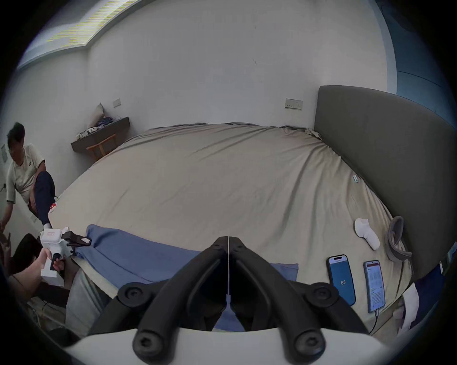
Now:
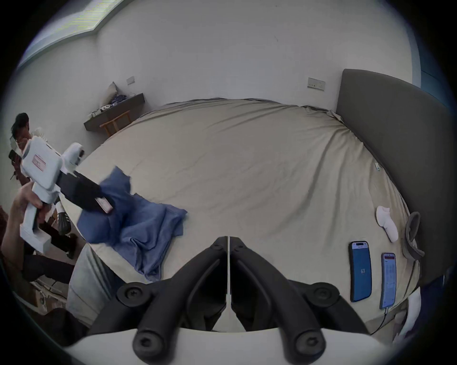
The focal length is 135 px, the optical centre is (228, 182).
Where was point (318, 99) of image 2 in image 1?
[296, 118]
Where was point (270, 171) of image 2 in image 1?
[248, 198]
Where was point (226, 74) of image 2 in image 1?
[207, 100]
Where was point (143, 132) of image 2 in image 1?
[129, 159]
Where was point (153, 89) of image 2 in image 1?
[138, 112]
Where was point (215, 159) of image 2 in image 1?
[197, 188]
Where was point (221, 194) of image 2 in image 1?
[203, 223]
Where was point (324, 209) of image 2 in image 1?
[300, 229]
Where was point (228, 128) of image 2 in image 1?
[208, 156]
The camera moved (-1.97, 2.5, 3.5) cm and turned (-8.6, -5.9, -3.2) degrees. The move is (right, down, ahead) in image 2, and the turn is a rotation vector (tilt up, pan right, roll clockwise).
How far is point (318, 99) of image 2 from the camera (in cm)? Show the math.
Match in image 1: (296, 118)
Lens distortion: too large to triangulate
Depth by eye ≈ 94.8 cm
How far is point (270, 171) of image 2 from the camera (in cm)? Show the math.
Match in image 1: (248, 198)
Lens distortion: small
Corrected for the turn = (248, 198) rotated by (8.6, 5.9, 3.2) degrees = (262, 179)
Parallax in x = 262 − 270 = -8 px, too small to triangulate
Depth by eye ≈ 41.1 cm
